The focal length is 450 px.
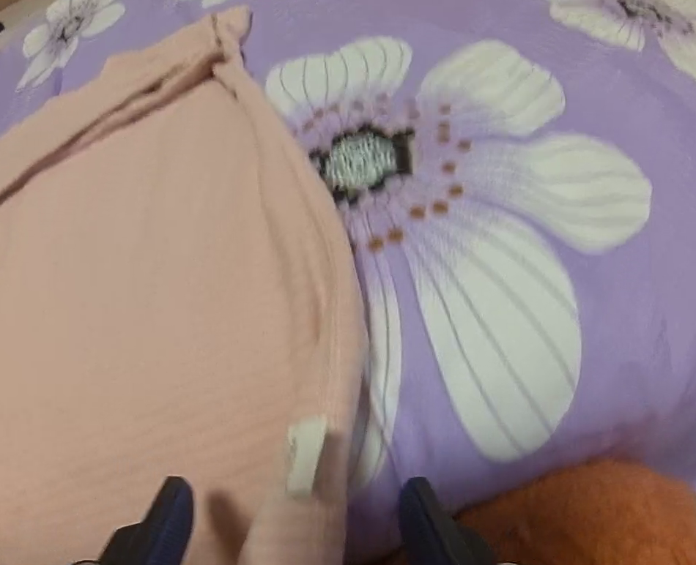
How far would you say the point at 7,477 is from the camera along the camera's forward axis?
0.417 feet

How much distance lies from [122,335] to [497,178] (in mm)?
154

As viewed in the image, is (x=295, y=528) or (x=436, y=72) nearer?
(x=295, y=528)

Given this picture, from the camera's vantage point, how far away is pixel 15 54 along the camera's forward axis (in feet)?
1.782

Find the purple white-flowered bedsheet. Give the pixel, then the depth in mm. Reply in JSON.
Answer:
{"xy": [664, 323], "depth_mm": 126}

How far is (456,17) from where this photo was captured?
0.896 ft

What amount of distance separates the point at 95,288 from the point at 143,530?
0.416 feet

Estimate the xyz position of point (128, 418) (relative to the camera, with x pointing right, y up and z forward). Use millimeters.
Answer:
(-73, -43, 132)

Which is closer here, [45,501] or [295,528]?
[295,528]

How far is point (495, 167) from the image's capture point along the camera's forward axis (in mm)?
170

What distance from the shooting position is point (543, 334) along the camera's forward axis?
0.430 ft

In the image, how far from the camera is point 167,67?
0.926 ft

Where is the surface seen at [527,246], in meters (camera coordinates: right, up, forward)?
(0.061, 0.014, 0.147)

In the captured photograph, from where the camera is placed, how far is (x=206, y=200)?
0.188 m

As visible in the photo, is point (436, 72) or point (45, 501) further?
point (436, 72)

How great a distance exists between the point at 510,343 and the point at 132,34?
527mm

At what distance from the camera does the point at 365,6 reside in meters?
0.315

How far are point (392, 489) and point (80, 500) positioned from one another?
0.105 meters
